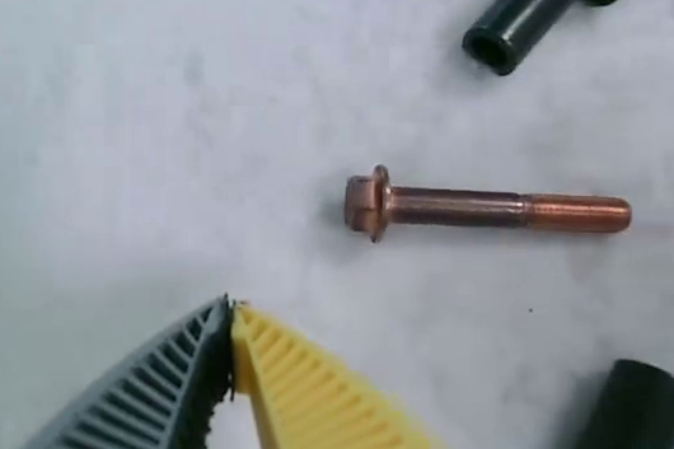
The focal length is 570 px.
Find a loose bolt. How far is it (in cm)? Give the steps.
Location: (485, 210)
Edges: (344, 204), (597, 196)
Size in the image = sqrt((597 - 344)**2 + (204 - 196)**2) = 253 px
Real size ~ 6.7 cm
Distance from the camera = focal length * real size / size in the image = 570 * 6.7 / 253 = 15.1 cm
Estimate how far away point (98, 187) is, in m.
0.172
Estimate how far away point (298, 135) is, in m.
0.172
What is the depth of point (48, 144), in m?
0.178
